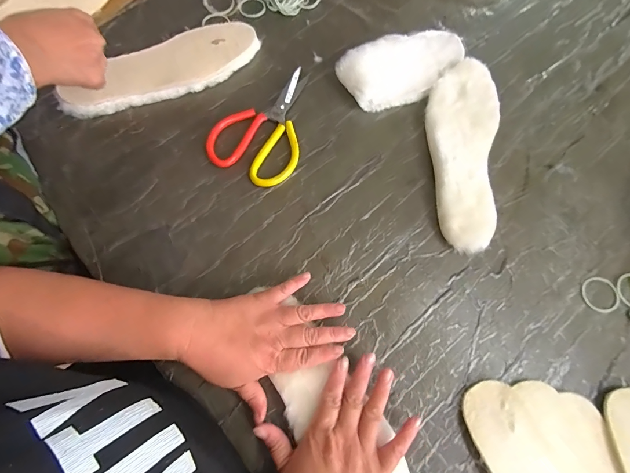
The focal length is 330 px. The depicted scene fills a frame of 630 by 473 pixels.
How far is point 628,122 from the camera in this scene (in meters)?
0.45

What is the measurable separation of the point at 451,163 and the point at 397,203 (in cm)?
8.6

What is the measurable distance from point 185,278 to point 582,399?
1.495 feet

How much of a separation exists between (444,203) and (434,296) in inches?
4.58

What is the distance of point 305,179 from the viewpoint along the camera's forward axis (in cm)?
43.3

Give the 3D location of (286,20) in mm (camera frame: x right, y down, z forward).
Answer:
(-45, -341, 515)

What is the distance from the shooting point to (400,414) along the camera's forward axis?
1.128ft

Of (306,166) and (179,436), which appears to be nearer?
(179,436)

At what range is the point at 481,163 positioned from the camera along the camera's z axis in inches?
16.44

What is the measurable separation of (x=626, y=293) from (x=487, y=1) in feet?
1.57

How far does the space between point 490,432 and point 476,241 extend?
0.20m

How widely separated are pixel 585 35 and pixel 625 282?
0.39m

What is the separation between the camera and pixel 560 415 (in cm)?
33.4

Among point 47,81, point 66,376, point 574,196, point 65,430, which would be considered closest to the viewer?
point 65,430

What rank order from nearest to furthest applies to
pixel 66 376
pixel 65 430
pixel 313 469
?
pixel 65 430 → pixel 66 376 → pixel 313 469

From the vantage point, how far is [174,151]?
44.3 centimetres

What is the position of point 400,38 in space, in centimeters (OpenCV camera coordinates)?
(11.8, -27.4, 45.1)

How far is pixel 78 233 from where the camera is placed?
388 millimetres

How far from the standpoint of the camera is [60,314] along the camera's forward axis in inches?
11.32

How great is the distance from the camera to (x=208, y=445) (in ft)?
0.86

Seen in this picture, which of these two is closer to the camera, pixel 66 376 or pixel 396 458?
pixel 66 376

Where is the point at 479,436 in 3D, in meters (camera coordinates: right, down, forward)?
(0.165, 0.201, 0.326)

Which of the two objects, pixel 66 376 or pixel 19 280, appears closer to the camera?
pixel 66 376
